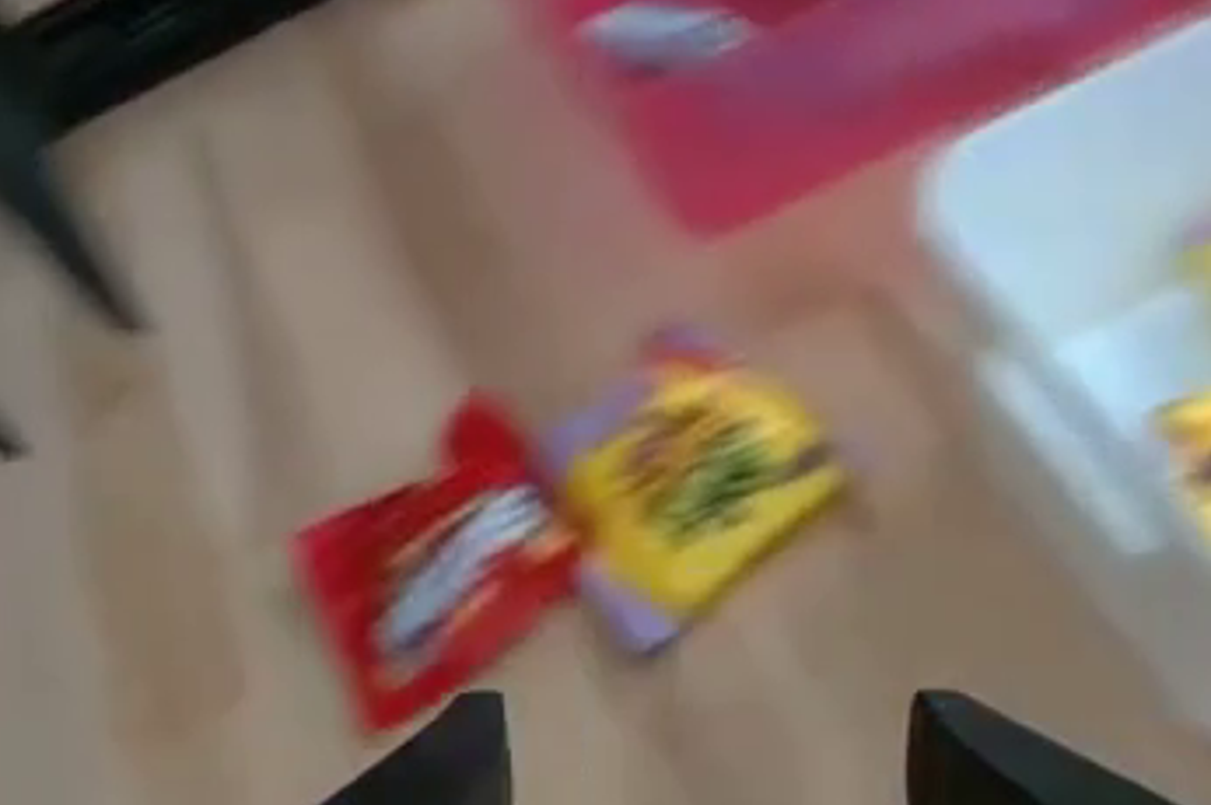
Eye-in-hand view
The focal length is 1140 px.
I need the width of the red packet at (439, 565). (in cm) Digits only. 7.3
I need the width of the yellow packet at (694, 460). (in cm) Digits only. 6.8
